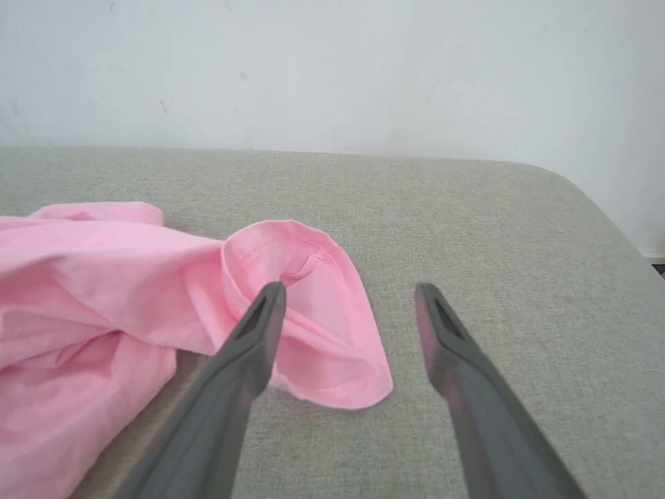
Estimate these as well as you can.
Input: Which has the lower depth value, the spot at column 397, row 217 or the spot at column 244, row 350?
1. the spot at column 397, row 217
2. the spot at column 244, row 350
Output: 2
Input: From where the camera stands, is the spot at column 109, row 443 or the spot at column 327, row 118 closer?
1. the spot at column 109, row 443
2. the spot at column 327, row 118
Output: 1
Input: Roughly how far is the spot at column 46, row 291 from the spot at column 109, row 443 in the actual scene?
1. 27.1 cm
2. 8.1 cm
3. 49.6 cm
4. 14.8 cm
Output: 2
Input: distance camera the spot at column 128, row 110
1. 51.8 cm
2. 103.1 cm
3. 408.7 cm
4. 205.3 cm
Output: 1
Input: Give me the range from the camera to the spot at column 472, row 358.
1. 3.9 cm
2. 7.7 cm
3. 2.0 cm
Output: 2
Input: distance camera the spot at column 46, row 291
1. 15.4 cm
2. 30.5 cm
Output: 1
